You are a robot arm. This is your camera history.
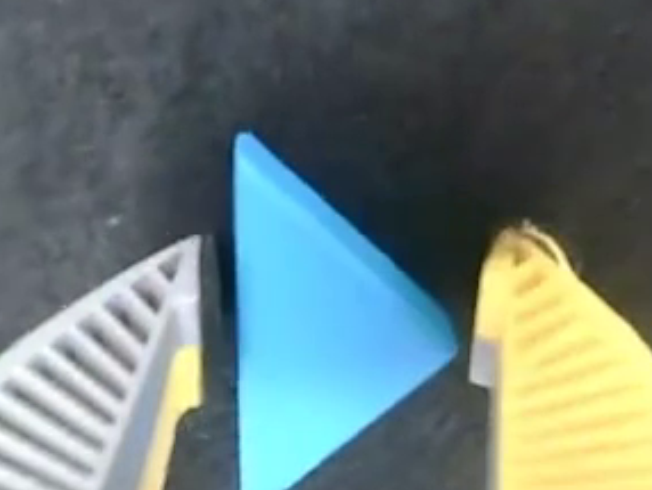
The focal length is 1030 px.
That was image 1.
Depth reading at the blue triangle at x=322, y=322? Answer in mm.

111 mm

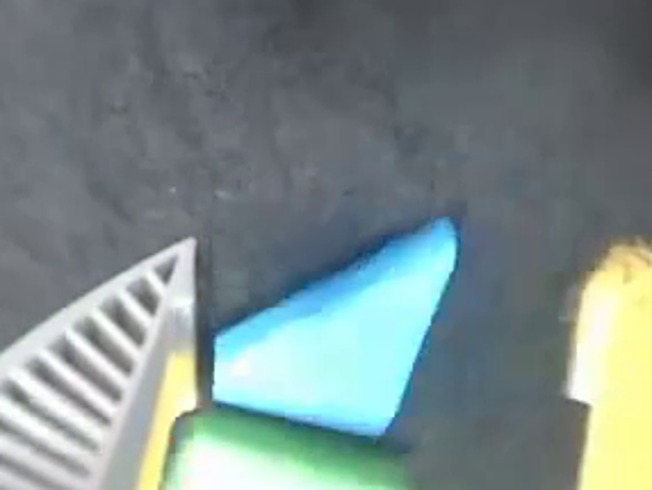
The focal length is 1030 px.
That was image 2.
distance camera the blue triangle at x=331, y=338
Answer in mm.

157 mm

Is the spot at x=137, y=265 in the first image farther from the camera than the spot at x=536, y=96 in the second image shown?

no

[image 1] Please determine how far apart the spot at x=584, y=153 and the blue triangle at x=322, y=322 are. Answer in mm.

33 mm

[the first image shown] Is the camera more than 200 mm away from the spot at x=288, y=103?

no

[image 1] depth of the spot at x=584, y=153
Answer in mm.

110 mm

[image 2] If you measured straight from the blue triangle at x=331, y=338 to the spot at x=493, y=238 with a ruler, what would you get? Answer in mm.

28 mm

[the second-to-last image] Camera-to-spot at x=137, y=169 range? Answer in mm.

107 mm

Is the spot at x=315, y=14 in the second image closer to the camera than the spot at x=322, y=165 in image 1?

no

